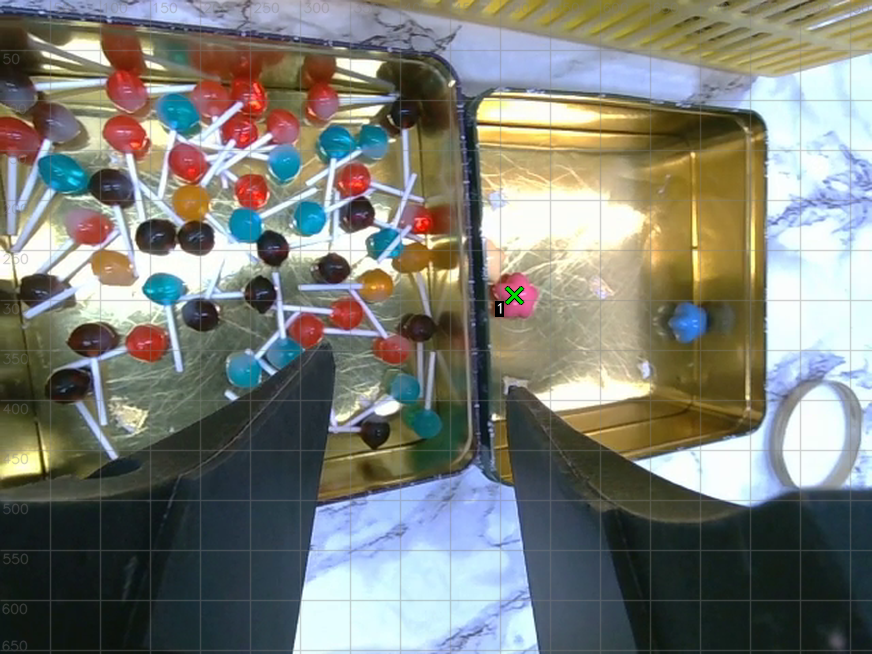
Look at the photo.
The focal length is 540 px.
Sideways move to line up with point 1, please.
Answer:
For point 1: 4.4 centimeters right.
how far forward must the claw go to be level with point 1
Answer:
Looks like 10.7 centimeters.
